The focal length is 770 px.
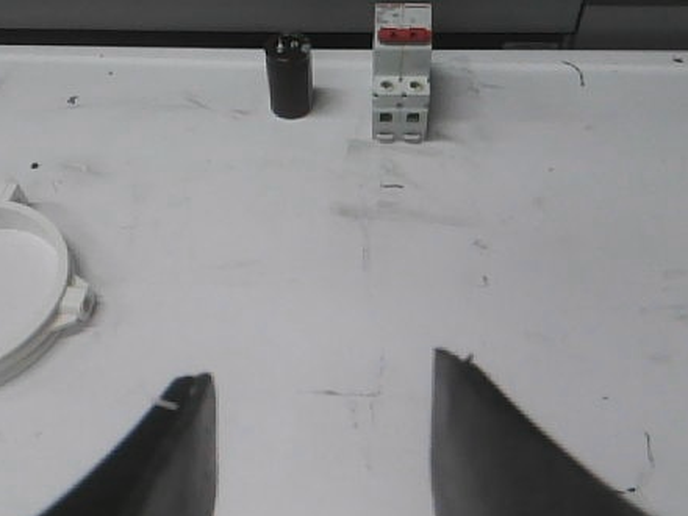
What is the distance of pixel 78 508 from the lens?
78mm

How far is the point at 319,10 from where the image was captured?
21.40 inches

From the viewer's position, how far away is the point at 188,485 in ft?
0.308

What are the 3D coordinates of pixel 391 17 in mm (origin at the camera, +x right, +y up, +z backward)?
(29, 147, -467)

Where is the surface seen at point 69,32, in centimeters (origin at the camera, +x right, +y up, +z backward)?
(-21.0, 17.3, -57.5)

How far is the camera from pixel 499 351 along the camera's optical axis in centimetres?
40.8

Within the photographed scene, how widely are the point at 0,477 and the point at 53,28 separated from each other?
349mm

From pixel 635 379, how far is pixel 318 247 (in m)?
0.182

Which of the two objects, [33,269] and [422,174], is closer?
[33,269]

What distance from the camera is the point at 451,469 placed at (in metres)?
0.105

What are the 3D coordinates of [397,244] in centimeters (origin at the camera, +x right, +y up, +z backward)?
(3.2, 0.8, -45.3)

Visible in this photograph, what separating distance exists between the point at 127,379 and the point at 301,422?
3.76 inches

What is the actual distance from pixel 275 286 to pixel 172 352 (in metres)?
0.068

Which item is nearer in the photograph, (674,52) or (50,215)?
(50,215)

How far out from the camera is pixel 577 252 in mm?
446

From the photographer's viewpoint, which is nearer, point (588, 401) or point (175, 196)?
point (588, 401)

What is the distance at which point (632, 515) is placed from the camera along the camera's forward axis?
0.077m

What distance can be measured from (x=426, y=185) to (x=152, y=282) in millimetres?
176

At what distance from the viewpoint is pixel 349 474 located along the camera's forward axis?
1.216ft

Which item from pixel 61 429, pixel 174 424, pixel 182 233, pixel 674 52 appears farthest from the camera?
pixel 674 52

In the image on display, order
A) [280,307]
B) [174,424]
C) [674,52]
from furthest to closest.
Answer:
[674,52] → [280,307] → [174,424]

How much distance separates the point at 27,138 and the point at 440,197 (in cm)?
28.1

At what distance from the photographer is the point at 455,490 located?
10.3 centimetres
